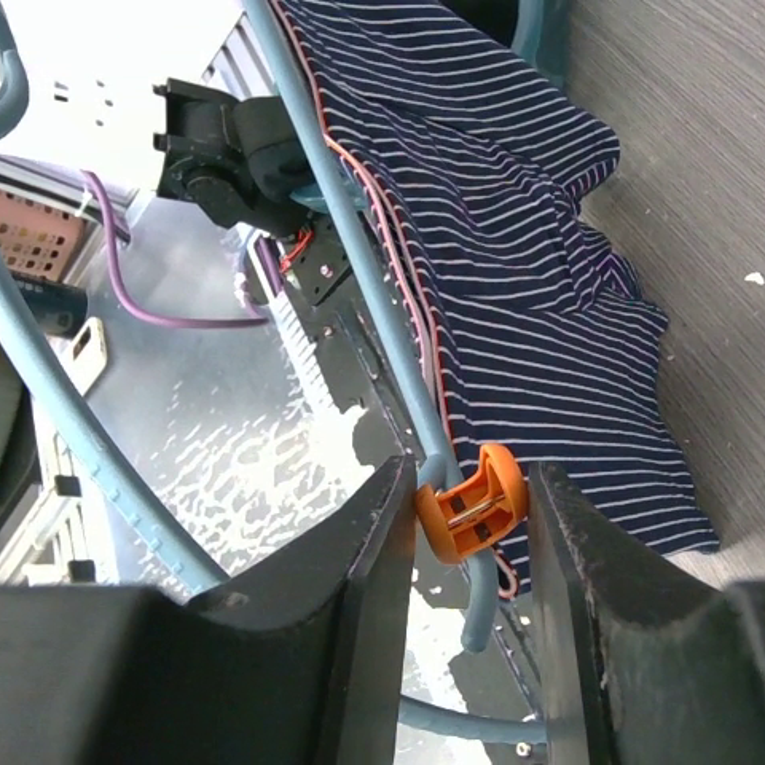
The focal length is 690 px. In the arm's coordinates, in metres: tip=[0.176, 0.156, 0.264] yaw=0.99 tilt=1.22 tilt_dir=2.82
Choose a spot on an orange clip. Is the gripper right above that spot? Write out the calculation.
Orange clip: at (462, 510)
Where the gripper would land: (470, 474)
Error right in the image ≈ 0.000 m
Error up in the image ≈ -0.008 m
Image right, in the arm's axes = (cos(yaw), sin(yaw)) = (cos(0.99), sin(0.99)) = (0.549, 0.836)
Image up, in the arm's axes = (-sin(yaw), cos(yaw)) = (-0.836, 0.549)
Move = error right · image right + error up · image up = 0.000 · (0.549, 0.836) + (-0.008) · (-0.836, 0.549) = (0.007, -0.004) m
Goal = tip + move = (0.176, 0.156) + (0.007, -0.004) = (0.183, 0.152) m
Length of the move = √(0.007² + (-0.004)²) = 0.008 m
Lined up (within 0.02 m)? 0.008 < 0.02, so yes
